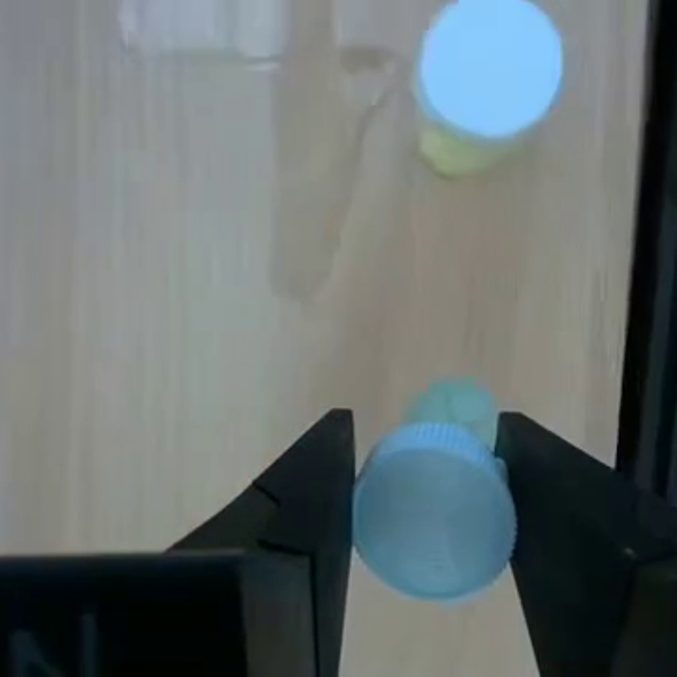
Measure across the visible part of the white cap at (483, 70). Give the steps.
Physical size ≈ 2.6 cm
Edge pixels: (418, 70), (561, 70)
Size in pixels = 561 - 418 = 143 px
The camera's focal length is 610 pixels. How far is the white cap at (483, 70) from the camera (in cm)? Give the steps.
Depth = focal length * physical size / size in pixels = 610 * 2.6 / 143 = 11.1 cm
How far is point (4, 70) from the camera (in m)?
0.176
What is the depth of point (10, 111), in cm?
17.7
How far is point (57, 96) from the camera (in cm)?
17.6
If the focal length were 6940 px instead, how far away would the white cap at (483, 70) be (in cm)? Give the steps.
Depth = focal length * physical size / size in pixels = 6940 * 2.6 / 143 = 126.2 cm
